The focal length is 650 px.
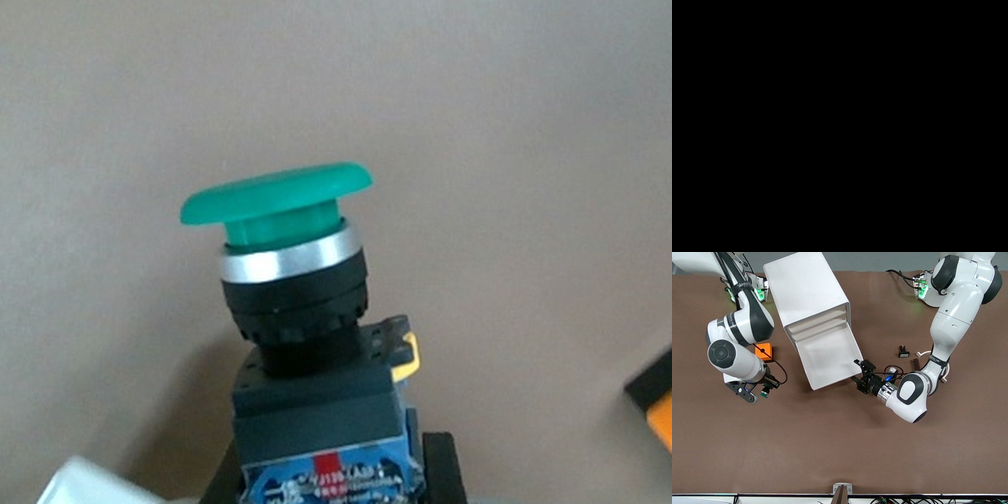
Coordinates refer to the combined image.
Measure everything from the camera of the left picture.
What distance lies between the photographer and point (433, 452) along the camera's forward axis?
0.146 meters

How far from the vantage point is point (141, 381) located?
1.226ft

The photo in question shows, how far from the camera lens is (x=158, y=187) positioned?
1.121ft

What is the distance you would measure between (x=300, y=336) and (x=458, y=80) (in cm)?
22.8

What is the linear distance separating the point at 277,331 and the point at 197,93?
0.224 metres

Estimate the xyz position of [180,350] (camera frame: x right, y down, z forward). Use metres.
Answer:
(-0.085, 0.053, 0.368)

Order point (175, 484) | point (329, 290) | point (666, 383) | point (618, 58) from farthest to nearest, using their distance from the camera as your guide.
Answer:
point (175, 484)
point (666, 383)
point (618, 58)
point (329, 290)

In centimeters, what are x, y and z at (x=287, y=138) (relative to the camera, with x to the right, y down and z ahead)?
(-2.5, -5.8, 33.4)

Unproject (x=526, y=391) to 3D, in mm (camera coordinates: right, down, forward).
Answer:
(110, 81, 373)

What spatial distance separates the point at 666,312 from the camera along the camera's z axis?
358 mm

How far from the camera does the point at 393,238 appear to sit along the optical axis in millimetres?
348

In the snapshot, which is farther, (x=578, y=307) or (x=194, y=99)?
(x=578, y=307)

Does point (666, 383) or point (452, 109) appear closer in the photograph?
point (452, 109)

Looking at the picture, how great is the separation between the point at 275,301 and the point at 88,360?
0.901 feet

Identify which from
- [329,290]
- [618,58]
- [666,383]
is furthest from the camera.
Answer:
[666,383]

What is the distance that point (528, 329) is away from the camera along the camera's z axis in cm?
36.2

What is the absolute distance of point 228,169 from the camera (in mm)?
338

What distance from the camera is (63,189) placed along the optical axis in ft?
1.124

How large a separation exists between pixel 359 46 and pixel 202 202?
0.214m

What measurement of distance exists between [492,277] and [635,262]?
81 mm

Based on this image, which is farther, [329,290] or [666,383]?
[666,383]

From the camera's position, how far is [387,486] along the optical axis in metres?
0.134

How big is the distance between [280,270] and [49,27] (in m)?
0.255
